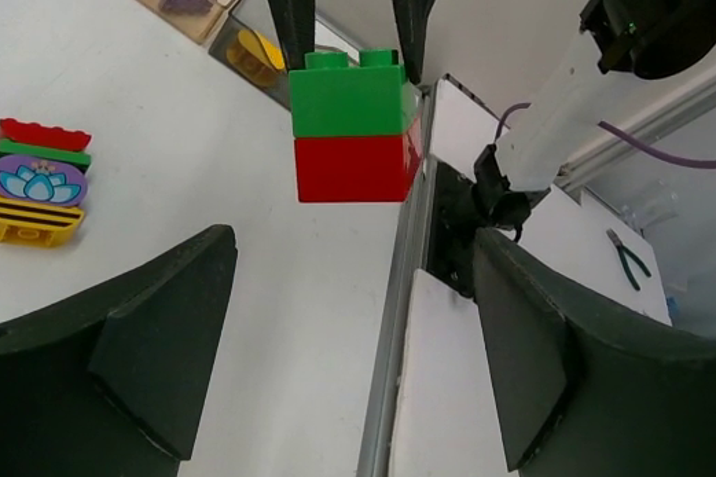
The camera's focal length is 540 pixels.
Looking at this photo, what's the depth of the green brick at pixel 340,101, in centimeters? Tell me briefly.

Maybe 15.0 cm.

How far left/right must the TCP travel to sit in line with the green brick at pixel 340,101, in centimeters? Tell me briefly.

0.3 cm to the left, roughly.

